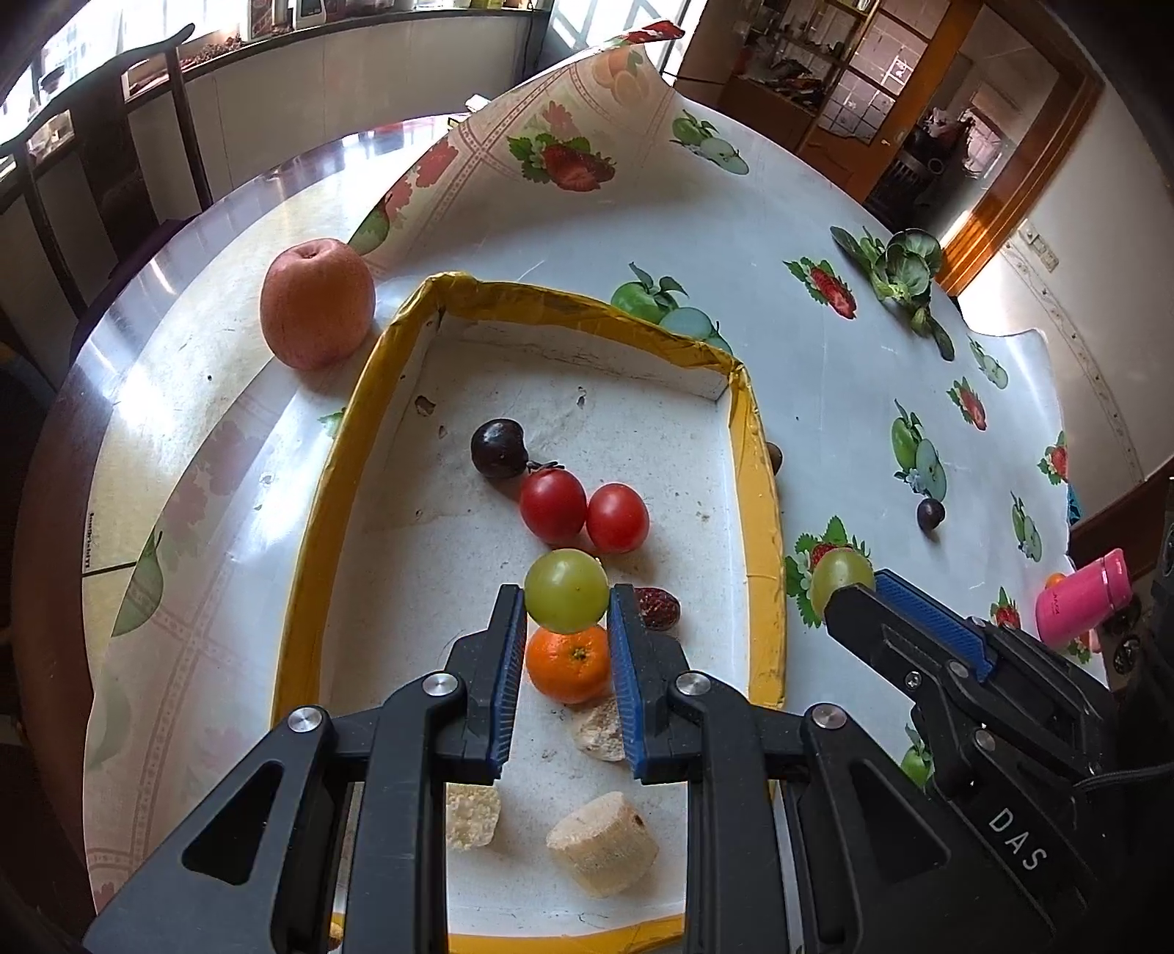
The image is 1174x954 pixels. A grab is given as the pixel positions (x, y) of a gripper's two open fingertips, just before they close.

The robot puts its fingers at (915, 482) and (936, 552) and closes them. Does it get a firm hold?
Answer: Yes

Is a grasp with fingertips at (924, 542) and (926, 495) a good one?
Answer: Yes

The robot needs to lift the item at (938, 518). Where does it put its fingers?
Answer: [[915, 491], [935, 541]]

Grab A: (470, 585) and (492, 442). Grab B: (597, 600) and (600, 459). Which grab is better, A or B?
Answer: B

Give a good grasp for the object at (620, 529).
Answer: [[572, 573], [587, 473]]

